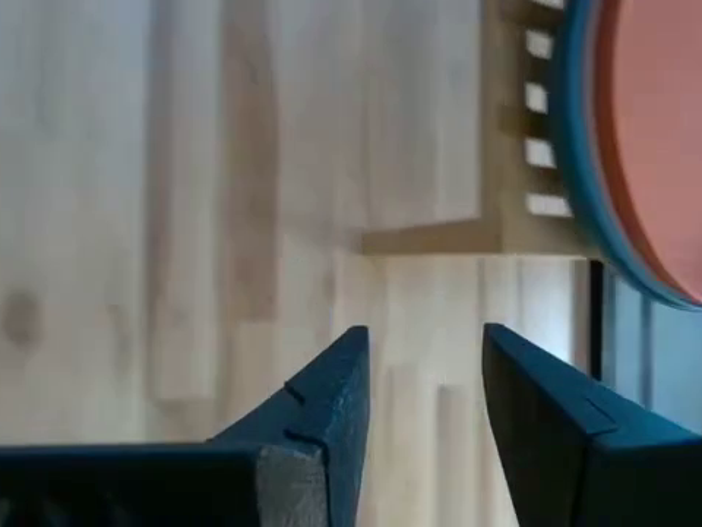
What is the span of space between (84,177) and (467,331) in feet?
1.012

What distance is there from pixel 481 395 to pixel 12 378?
13.52 inches

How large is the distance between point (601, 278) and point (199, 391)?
1.266ft

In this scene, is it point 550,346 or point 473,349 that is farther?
point 550,346

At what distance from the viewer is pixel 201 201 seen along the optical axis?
327mm

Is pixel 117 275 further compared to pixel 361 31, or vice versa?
pixel 361 31

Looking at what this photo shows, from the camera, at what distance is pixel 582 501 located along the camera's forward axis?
0.061 metres

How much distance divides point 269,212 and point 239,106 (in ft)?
0.252

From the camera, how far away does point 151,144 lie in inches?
12.42

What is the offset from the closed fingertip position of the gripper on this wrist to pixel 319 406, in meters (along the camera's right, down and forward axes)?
(-0.023, 0.001, -0.040)

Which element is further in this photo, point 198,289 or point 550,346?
point 550,346

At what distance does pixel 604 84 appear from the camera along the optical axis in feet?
0.583

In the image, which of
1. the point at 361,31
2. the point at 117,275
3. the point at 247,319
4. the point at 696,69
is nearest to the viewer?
the point at 696,69

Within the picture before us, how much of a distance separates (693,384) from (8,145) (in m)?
2.379

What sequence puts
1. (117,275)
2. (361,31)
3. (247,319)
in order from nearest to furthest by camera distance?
1. (117,275)
2. (247,319)
3. (361,31)

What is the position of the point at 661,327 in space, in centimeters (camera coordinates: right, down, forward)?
(125.5, 25.7, 181.7)

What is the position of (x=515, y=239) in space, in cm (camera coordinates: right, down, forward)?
(7.8, -1.1, 22.1)

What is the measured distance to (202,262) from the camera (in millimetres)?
328

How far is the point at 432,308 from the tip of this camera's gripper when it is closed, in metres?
0.294

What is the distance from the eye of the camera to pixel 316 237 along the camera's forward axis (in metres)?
0.359

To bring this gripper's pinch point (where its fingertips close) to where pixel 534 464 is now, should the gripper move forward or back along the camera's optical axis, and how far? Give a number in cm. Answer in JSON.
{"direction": "back", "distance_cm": 3.3}

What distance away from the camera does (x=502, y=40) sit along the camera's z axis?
0.218 m

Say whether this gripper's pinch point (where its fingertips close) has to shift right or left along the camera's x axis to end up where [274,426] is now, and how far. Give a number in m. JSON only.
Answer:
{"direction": "left", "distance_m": 0.028}

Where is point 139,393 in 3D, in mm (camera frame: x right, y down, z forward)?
(-135, 83, 313)

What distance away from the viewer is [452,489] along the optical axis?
405 mm

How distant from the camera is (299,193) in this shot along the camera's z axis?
0.354m

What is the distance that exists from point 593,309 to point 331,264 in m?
0.286
